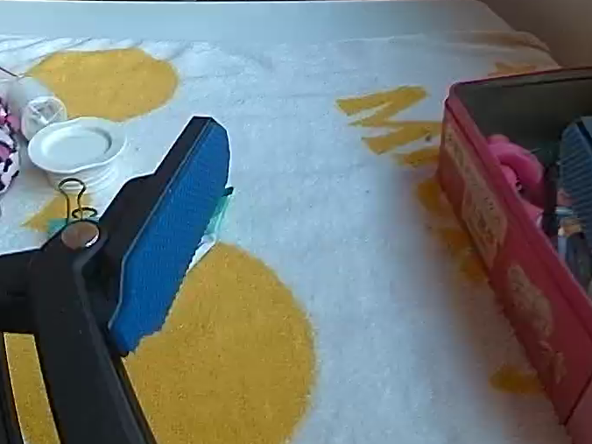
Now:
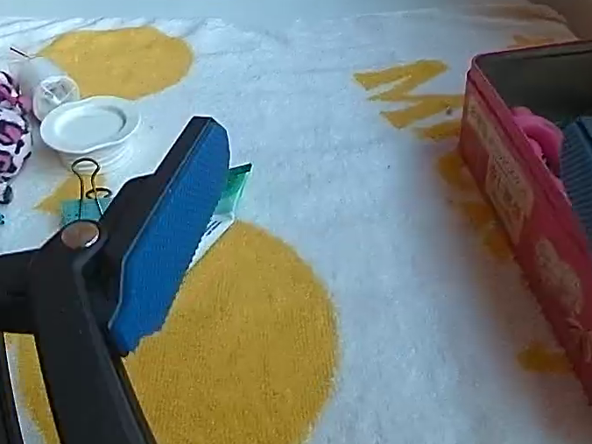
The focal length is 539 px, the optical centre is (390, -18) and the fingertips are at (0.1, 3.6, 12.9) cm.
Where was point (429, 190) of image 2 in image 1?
[408, 216]
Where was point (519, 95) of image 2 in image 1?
[497, 122]
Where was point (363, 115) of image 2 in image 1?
[345, 140]
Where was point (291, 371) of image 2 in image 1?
[269, 388]
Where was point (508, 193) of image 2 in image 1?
[482, 220]
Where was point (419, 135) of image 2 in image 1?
[399, 161]
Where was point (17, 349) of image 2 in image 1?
[14, 353]
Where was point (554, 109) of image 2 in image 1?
[532, 136]
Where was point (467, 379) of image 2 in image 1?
[440, 399]
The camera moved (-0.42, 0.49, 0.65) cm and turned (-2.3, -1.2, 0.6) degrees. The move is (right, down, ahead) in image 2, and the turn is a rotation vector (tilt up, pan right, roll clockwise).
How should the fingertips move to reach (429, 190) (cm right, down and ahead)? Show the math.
Same point in image 1: (408, 216)
Lens distortion: too large to triangulate
Estimated depth ≈ 27.4 cm
Right of the camera ≈ 2.1 cm
Down from the camera ≈ 11.2 cm
From the fingertips = (right, down, depth) - fingertips = (2.1, 11.2, 27.4) - (0.1, 3.6, 12.9) = (2.0, 7.6, 14.5) cm
Would the fingertips close on that exact spot? no
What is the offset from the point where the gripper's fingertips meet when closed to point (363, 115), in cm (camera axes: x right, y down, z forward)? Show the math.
Same point in image 1: (345, 140)
Lens distortion: small
With the camera's turn undone = (345, 140) rotated by (2.3, 1.2, -0.6) degrees = (358, 117)
Parallax in x = 358 - 363 = -5 px, too small to triangulate
Estimated depth ≈ 34.6 cm
Right of the camera ≈ -1.8 cm
Down from the camera ≈ 8.7 cm
From the fingertips = (right, down, depth) - fingertips = (-1.8, 8.7, 34.6) - (0.1, 3.6, 12.9) = (-1.9, 5.1, 21.7) cm
Would the fingertips close on that exact spot? no
